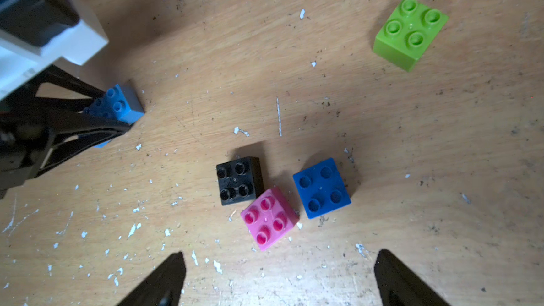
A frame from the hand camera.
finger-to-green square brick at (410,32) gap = 0.16 m
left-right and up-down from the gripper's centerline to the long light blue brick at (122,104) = 0.16 m left; 0.02 m up
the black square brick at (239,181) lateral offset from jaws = 0.03 m left
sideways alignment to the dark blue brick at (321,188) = 0.03 m right
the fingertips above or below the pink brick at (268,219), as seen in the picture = below
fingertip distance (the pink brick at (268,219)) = 0.06 m
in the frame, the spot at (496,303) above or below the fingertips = below
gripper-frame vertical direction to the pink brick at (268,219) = down
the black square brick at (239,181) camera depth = 0.17 m
